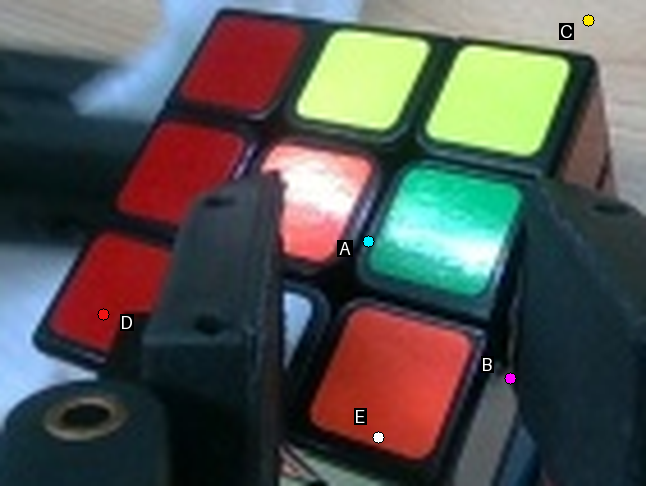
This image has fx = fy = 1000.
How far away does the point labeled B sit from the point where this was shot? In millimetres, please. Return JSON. {"estimate_mm": 96}
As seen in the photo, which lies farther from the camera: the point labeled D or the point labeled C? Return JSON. {"estimate": "point labeled C"}
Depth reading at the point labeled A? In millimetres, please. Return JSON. {"estimate_mm": 97}
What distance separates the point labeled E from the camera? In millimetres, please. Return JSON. {"estimate_mm": 89}
